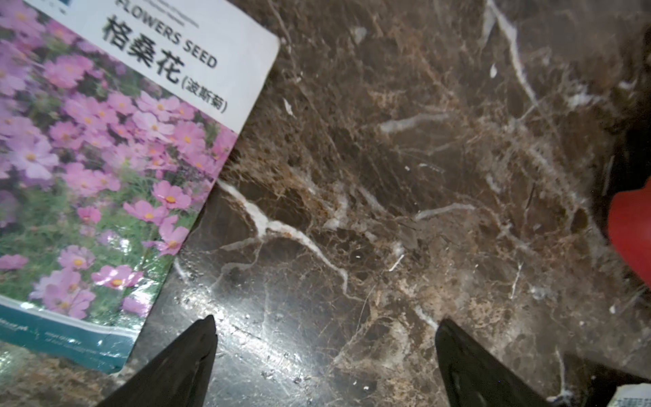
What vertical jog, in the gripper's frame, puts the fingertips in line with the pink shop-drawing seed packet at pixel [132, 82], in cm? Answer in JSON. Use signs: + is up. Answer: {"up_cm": 8.7}
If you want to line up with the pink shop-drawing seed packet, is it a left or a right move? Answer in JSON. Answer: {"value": "left"}
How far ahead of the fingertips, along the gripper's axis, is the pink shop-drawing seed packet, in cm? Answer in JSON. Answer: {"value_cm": 4.4}
